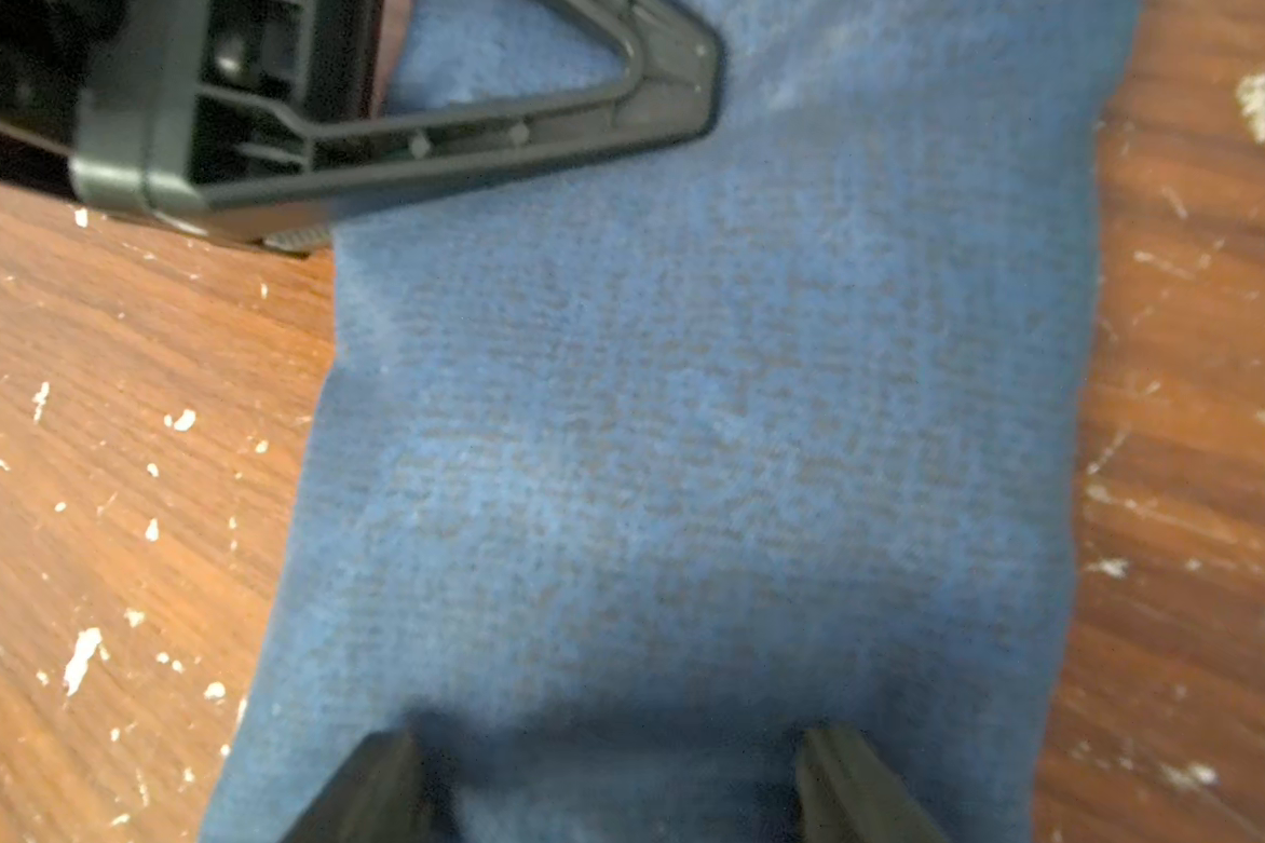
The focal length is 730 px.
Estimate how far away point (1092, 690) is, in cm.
9.3
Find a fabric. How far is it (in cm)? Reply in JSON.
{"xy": [685, 513], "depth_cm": 9.5}
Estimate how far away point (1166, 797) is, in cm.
8.8
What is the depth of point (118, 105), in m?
0.10
